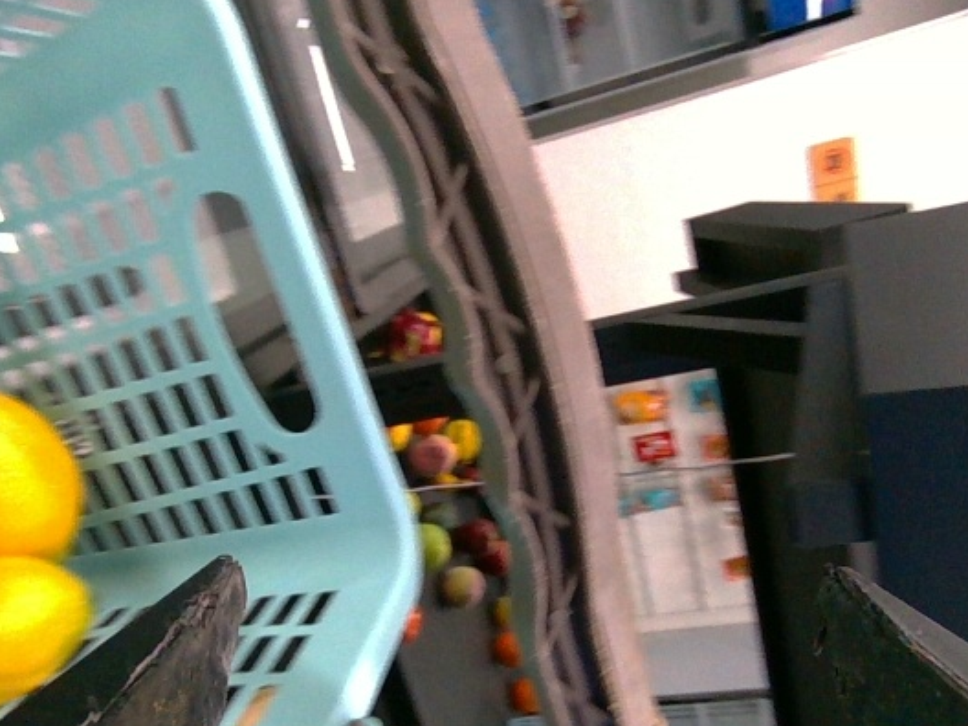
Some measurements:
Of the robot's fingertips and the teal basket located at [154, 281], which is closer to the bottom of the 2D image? the robot's fingertips
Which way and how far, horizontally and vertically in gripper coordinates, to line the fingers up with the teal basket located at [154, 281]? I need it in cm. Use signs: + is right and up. [-14.3, -3.0]
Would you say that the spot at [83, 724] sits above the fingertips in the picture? no
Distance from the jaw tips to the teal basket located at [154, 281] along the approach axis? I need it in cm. 22.7
